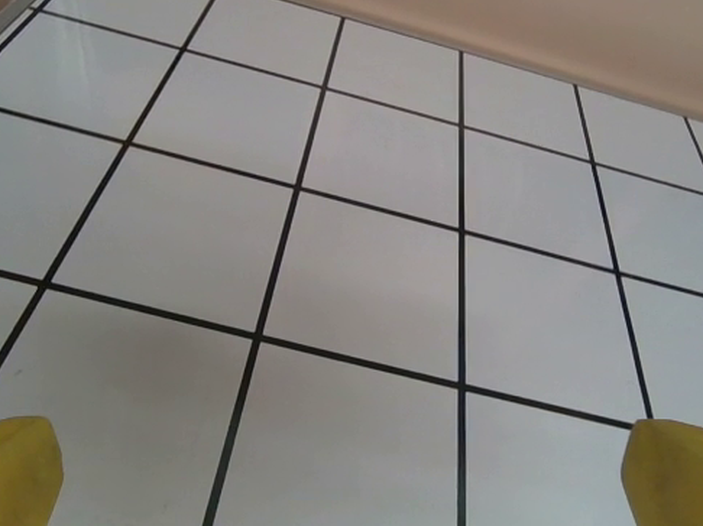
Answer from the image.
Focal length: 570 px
The surface at column 648, row 77 appears at a camera distance of 50.0 centimetres.
Judging by eye, the surface at column 188, row 203 is 30.4 centimetres from the camera.
The surface at column 248, row 406 is at a depth of 24.6 centimetres.
Looking through the camera, the surface at column 156, row 505 is about 21.6 centimetres away.
The camera's distance to the surface at column 100, row 341 comes out to 24.7 centimetres.
Judging by eye, the surface at column 525, row 18 is 47.8 centimetres from the camera.
Relative to the camera, the surface at column 664, row 46 sits at a depth of 48.3 centimetres.
